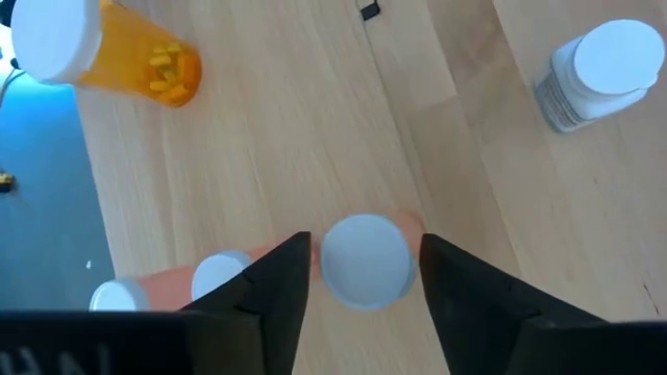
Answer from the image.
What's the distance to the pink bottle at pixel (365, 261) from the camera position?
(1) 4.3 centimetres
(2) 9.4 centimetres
(2)
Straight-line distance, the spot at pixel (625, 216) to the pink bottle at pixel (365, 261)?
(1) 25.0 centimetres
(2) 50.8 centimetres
(1)
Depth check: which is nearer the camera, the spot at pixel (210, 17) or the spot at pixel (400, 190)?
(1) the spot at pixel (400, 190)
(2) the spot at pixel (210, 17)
(1)
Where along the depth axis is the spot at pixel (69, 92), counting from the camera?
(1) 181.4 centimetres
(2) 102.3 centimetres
(1)
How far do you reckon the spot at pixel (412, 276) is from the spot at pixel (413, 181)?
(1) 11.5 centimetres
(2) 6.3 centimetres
(2)
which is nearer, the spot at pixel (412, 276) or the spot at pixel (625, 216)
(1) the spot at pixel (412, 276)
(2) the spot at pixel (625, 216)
(1)
